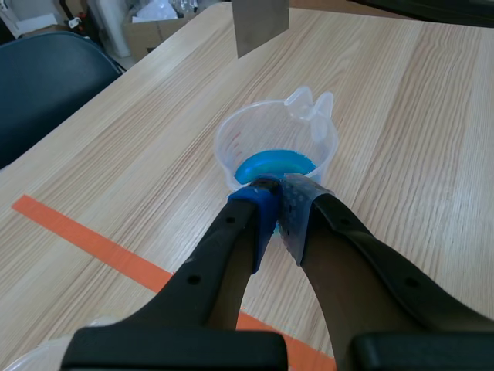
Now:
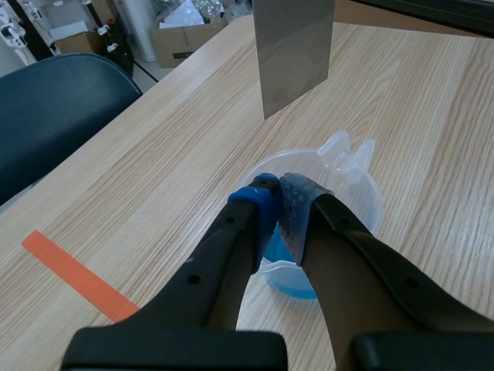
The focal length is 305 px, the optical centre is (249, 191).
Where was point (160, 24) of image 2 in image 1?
[133, 18]
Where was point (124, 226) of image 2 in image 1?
[112, 186]
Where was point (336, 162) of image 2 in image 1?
[300, 112]
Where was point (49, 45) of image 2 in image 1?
[16, 36]
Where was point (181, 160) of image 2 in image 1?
[163, 129]
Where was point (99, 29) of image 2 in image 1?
[69, 22]
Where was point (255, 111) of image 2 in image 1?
[230, 86]
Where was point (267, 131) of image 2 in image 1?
[242, 102]
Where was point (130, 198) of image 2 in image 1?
[116, 162]
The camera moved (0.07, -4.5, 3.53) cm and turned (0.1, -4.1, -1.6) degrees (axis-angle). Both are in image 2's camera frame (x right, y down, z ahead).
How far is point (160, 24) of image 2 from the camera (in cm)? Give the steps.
Match in image 1: (133, 18)
Lens distortion: small
Without the rotation = (133, 18) rotated by (-0.1, 4.1, 1.6) degrees = (162, 20)
Parallax in y = 20 - 24 = -4 px, too small to triangulate
Depth by eye ≈ 187.8 cm
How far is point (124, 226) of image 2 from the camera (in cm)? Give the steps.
Match in image 1: (112, 186)
Lens distortion: small
Without the rotation = (112, 186) rotated by (-0.1, 4.1, 1.6) degrees = (138, 183)
Parallax in y = 183 - 226 = -43 px
Pixels from centre = 183 - 191 = -8 px
Depth = (focal length × move down - pixels from centre × move ahead) / parallax = (305 × (-4.5) - (-8) × 3.53) / (-43) = (-1372.5 - (-28.24)) / (-43) = -1344.26 / (-43) = 31.3 cm
